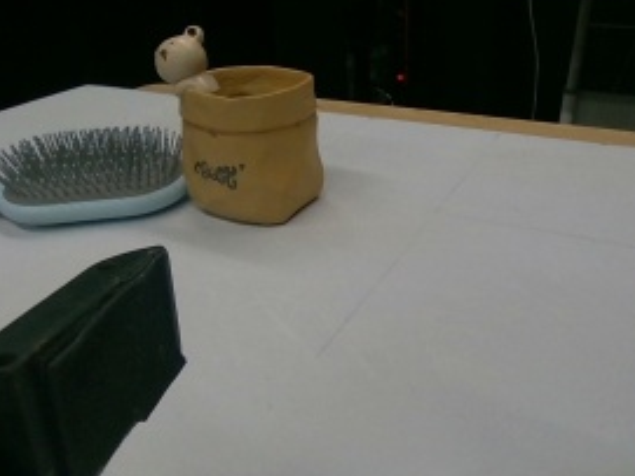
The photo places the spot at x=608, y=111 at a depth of 1504 mm.
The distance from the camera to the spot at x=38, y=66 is 1327 mm.
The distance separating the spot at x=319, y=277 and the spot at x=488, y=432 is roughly 116 mm.
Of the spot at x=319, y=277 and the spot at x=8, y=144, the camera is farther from the spot at x=8, y=144.
